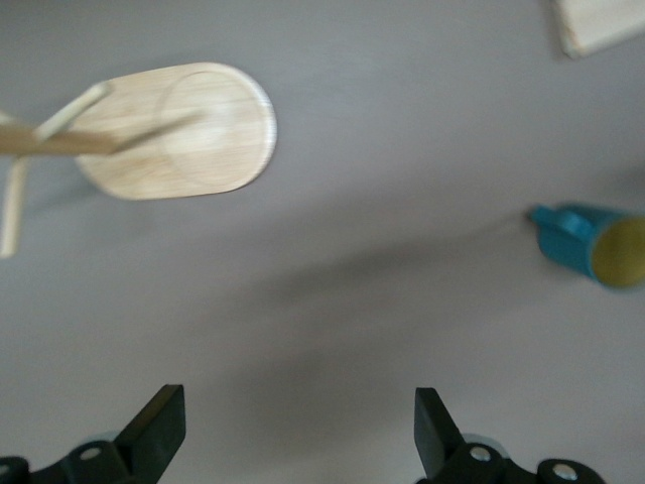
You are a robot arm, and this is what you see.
how to center the jaws on the teal mug? left or right, up or down, how much
In m, please.
0.275 to the right, then 0.048 up
tcp to the teal mug along the approach axis, how far
In m, please. Just the number.
0.223
